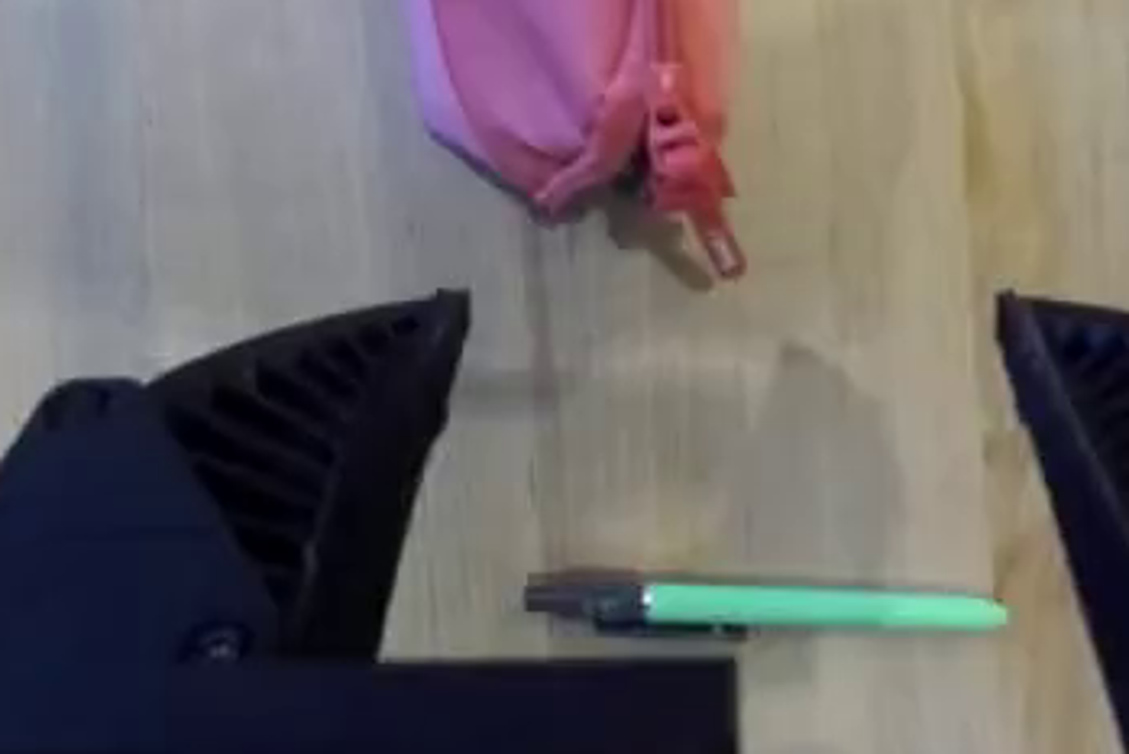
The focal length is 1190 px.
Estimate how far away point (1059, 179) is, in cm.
37.7
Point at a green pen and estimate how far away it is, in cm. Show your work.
Pixel: (774, 606)
Edge pixels: (525, 595), (999, 624)
Size in the image = √((999 − 525)² + (624 − 595)²) = 475 px
Real size ≈ 14.3 cm
Distance from the camera = focal length × real size / size in the image = 1190 × 14.3 / 475 = 35.8 cm
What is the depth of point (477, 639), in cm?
32.3
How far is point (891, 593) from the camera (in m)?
0.356
